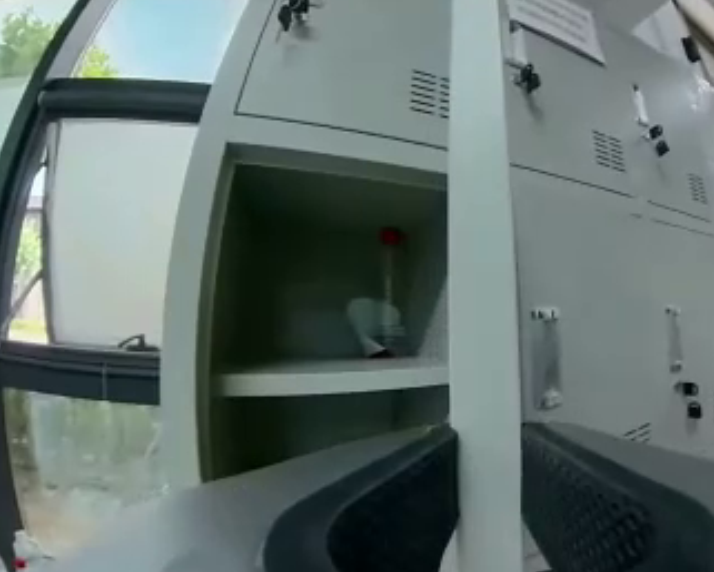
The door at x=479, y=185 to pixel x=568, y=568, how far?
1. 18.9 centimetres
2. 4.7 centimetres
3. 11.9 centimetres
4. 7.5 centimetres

3

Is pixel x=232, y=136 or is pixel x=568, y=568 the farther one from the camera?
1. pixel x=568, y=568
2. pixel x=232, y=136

2

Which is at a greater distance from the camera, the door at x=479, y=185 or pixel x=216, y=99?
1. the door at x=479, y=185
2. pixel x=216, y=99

2

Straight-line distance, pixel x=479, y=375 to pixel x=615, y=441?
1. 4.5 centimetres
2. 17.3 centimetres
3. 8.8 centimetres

1

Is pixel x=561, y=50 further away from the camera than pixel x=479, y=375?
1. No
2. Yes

2

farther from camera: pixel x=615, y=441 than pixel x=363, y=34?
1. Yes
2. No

2

